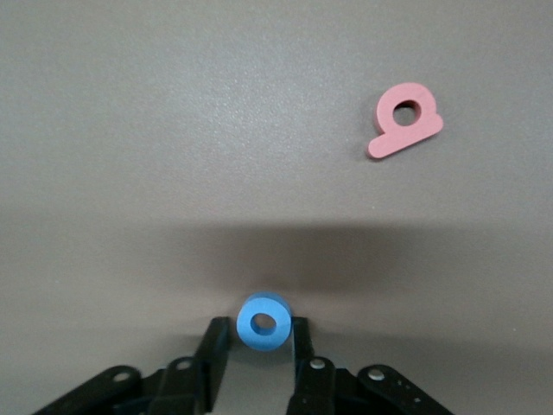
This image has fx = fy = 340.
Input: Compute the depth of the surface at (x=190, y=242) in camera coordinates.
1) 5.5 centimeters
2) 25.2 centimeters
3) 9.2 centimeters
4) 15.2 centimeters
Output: 4
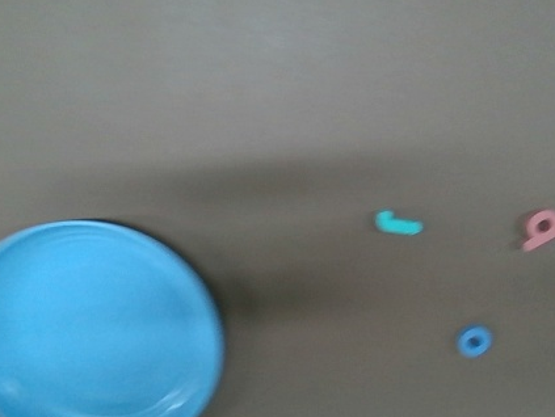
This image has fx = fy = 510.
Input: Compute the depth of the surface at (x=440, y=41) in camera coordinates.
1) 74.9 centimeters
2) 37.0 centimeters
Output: 2
